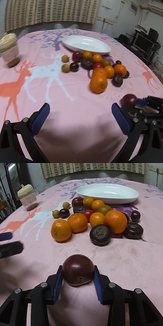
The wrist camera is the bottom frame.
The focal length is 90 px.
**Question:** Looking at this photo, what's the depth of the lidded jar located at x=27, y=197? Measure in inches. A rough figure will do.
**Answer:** 13 in

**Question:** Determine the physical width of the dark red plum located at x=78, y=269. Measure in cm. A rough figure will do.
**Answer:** 4 cm

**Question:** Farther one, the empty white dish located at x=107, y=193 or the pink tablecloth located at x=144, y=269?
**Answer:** the empty white dish

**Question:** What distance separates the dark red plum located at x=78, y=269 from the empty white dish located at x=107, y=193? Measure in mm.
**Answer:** 371 mm

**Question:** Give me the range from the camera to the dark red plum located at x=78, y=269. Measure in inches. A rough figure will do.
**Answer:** 4 in

